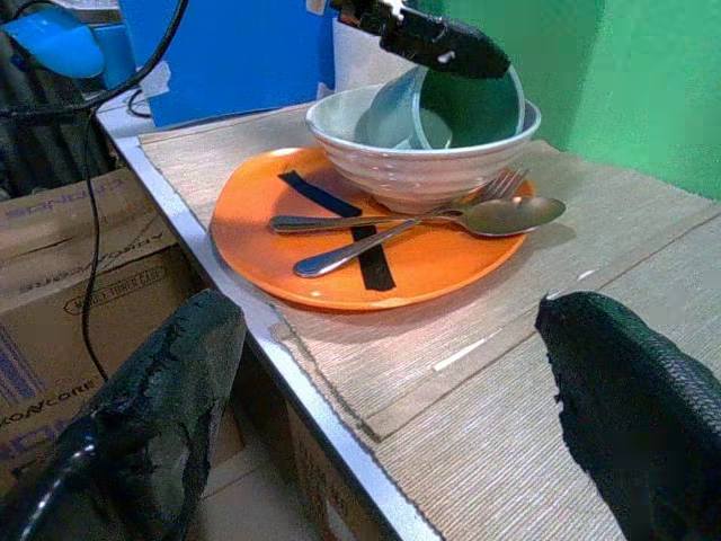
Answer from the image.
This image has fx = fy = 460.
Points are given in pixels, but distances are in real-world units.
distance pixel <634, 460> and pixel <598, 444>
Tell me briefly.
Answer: Pixel <634, 460> and pixel <598, 444> are 9 mm apart.
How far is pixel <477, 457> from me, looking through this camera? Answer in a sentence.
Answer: In this image, the depth of pixel <477, 457> is roughly 185 mm.
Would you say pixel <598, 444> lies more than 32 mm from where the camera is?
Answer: yes
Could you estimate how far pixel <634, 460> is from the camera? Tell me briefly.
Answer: The picture puts pixel <634, 460> at a depth of 69 mm.
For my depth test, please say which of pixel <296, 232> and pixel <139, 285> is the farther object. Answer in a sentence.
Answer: In terms of distance to the camera, between pixel <296, 232> and pixel <139, 285> the larger belongs to pixel <139, 285>.
